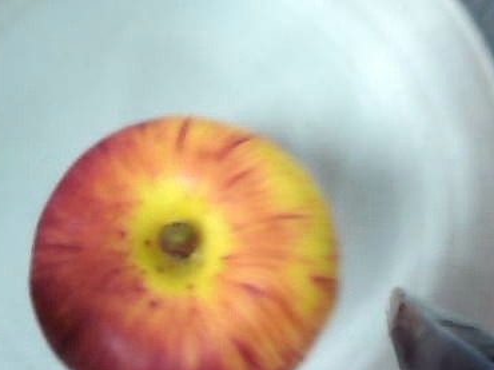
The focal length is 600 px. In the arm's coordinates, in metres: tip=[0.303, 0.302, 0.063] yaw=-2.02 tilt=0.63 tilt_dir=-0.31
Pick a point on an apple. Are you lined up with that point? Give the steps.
Apple: pixel (182, 263)
Where the gripper would land if lowered straight down: (185, 305)
Gap right in the image ≈ 0.001 m
Gap up in the image ≈ 0.007 m
Image right, in the arm's axes = (cos(yaw), sin(yaw)) = (cos(-2.02), sin(-2.02)) = (-0.434, -0.901)
Image up, in the arm's axes = (-sin(yaw), cos(yaw)) = (0.901, -0.434)
Move = gap right * image right + gap up * image up = 0.001 * (-0.434, -0.901) + 0.007 * (0.901, -0.434) = (0.006, -0.004) m
New position = tip + move = (0.303, 0.302) + (0.006, -0.004) = (0.309, 0.298) m
Distance to move = sqrt(0.006^2 + (-0.004)^2) = 0.007 m
Lined up (within 0.02 m)? 0.007 < 0.02, so yes
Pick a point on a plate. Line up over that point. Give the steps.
Plate: pixel (150, 4)
Where the gripper would land if lowered straight down: (185, 305)
Gap right in the image ≈ -0.017 m
Gap up in the image ≈ 0.102 m
Image right, in the arm's axes = (cos(yaw), sin(yaw)) = (cos(-2.02), sin(-2.02)) = (-0.434, -0.901)
Image up, in the arm's axes = (-sin(yaw), cos(yaw)) = (0.901, -0.434)
Move = gap right * image right + gap up * image up = -0.017 * (-0.434, -0.901) + 0.102 * (0.901, -0.434) = (0.099, -0.029) m
New position = tip + move = (0.303, 0.302) + (0.099, -0.029) = (0.402, 0.273) m
Distance to move = sqrt(0.099^2 + (-0.029)^2) = 0.103 m
Already lined up (within 0.02 m)? 0.103 >= 0.02, so no
